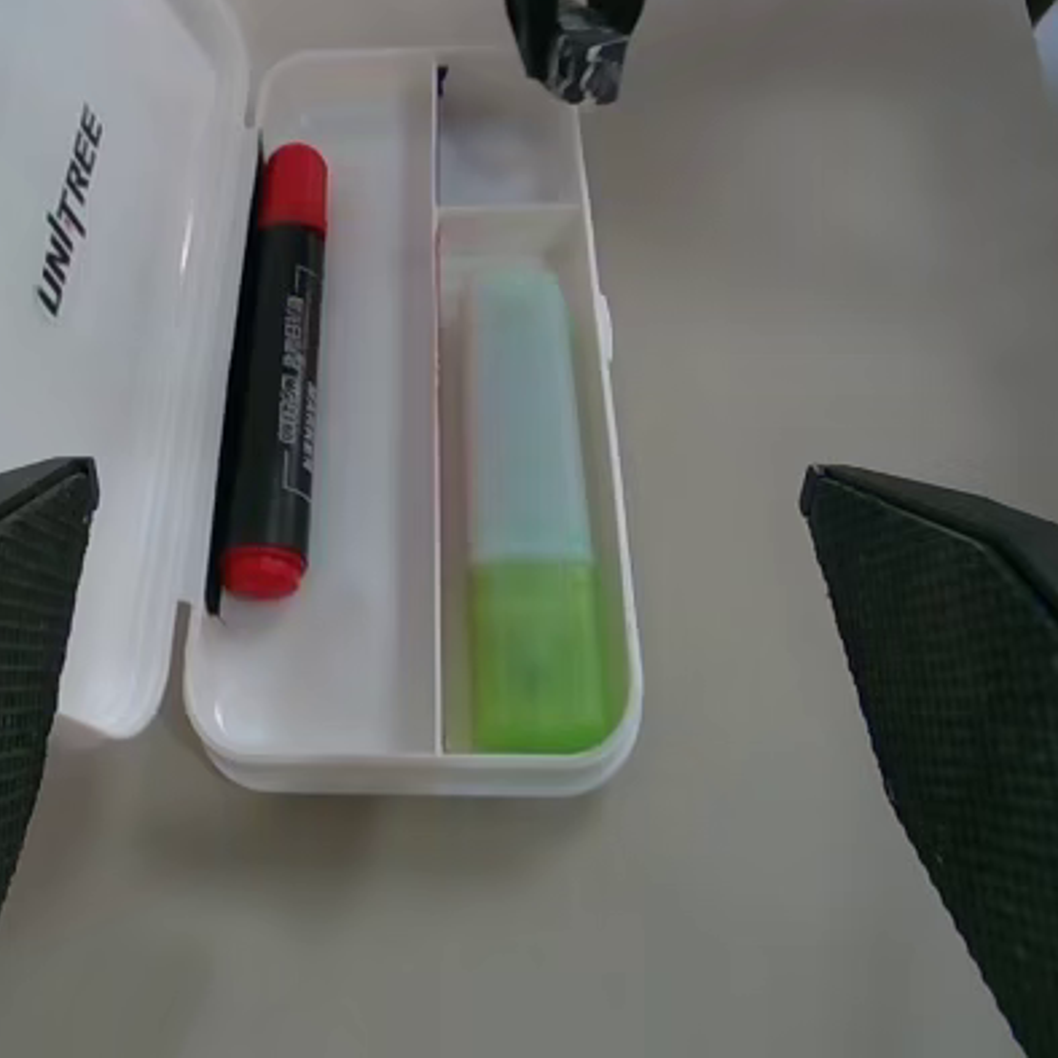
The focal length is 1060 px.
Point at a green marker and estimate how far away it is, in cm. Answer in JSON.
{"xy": [538, 675], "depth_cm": 20.9}
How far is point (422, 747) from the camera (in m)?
0.210
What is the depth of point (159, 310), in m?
0.227
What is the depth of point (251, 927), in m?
0.205
